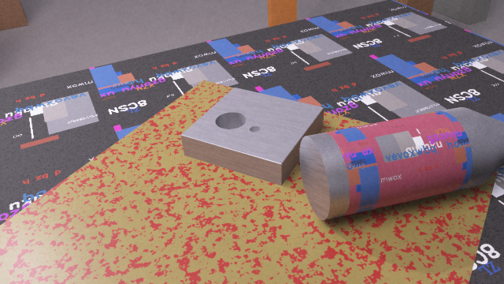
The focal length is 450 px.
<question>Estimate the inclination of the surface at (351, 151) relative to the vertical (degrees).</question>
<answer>65</answer>
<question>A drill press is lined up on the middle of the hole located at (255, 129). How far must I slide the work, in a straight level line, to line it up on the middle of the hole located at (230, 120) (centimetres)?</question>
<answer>2.8</answer>
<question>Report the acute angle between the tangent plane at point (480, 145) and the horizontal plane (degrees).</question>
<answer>50</answer>
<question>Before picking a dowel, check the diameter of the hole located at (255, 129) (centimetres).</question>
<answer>1.0</answer>
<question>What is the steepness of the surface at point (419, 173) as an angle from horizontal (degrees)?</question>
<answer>70</answer>
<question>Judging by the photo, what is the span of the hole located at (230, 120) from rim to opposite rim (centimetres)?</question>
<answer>3.0</answer>
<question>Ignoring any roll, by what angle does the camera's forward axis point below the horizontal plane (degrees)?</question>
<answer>36</answer>
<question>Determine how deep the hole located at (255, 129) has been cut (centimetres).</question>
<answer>0.4</answer>
